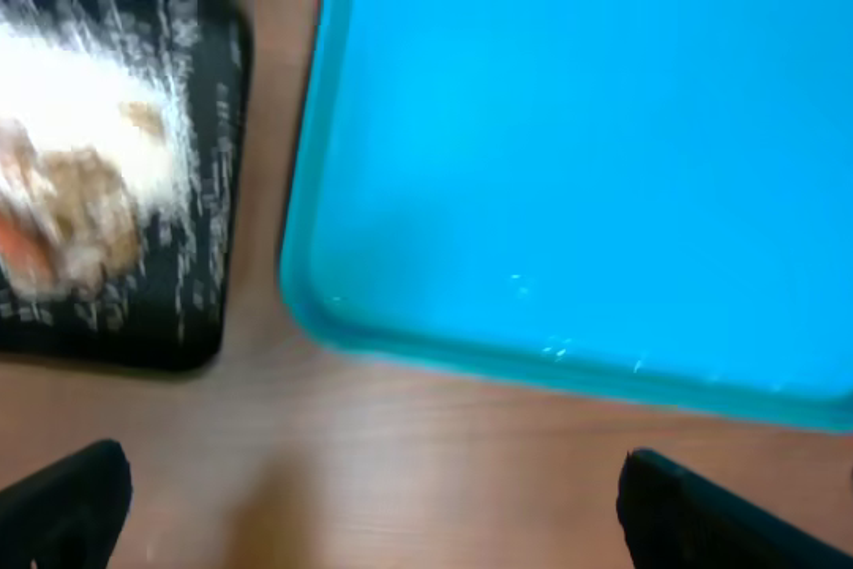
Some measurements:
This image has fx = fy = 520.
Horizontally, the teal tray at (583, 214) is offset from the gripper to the right.
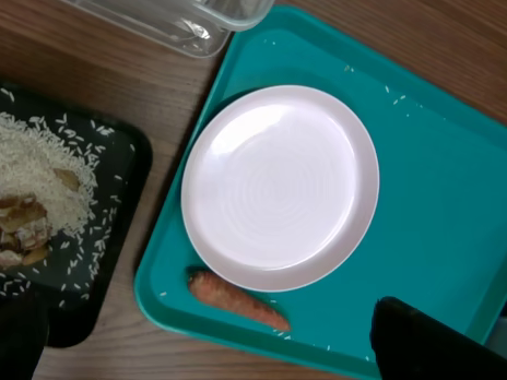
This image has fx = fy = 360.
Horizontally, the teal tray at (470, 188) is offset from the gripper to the right.
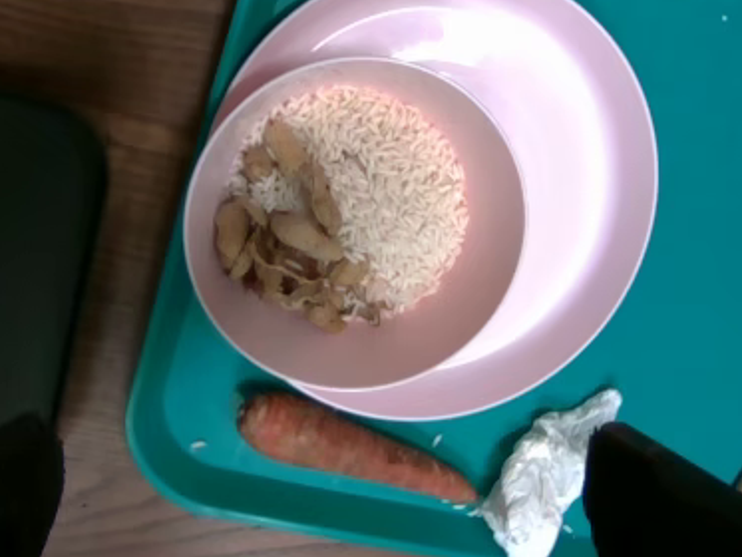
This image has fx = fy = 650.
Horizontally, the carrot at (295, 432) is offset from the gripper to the left.
